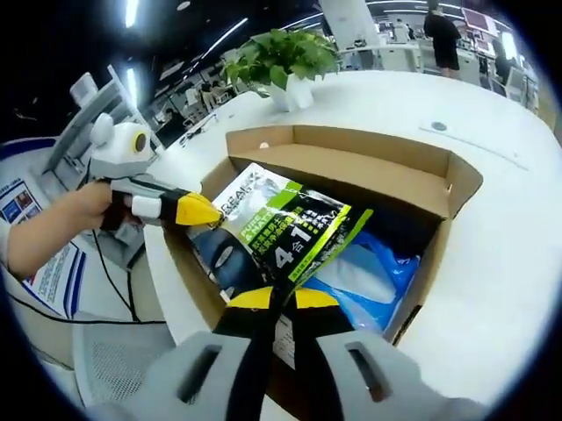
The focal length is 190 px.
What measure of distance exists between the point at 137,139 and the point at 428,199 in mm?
291

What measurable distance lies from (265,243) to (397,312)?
0.115 m

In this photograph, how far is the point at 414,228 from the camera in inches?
4.49

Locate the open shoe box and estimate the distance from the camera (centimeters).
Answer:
[352,161], 22.1 centimeters

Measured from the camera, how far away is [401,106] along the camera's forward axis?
354 mm

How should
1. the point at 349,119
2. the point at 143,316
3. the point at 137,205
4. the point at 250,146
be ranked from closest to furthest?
the point at 137,205, the point at 250,146, the point at 349,119, the point at 143,316

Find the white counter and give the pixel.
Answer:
(509,262)

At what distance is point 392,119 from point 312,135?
20.4 cm

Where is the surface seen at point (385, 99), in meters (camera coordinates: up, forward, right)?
(0.311, 0.406, 0.300)

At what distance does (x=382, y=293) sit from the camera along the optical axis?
108 millimetres

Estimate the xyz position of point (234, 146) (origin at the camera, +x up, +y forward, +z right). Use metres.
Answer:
(0.099, 0.282, -0.078)

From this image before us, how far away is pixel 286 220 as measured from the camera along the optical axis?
147mm

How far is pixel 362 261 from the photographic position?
12.9 cm

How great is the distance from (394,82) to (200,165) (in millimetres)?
791

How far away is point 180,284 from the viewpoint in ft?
0.860

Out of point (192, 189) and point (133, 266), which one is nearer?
point (192, 189)

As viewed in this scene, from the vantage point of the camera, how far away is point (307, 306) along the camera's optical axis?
8.3 cm

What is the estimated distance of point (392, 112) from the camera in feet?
1.148

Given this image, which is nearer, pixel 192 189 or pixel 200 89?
pixel 192 189
